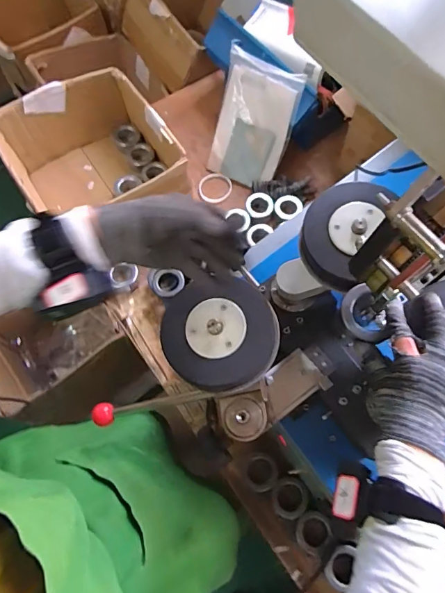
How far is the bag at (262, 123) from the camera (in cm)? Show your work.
Edge pixels: (269, 63), (235, 181)
Actual size ~ 29.9 cm
Size in the image = sqrt((269 - 235)**2 + (181 - 63)**2) = 123 px
Focal length ~ 400 px
Depth = focal length * actual size / size in the image = 400 * 29.9 / 123 = 97.2 cm
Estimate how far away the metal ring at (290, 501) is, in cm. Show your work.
Edge pixels: (290, 476), (290, 520)
Actual size ~ 8.1 cm
Size in the image = 520 - 476 = 44 px
Depth = focal length * actual size / size in the image = 400 * 8.1 / 44 = 73.6 cm
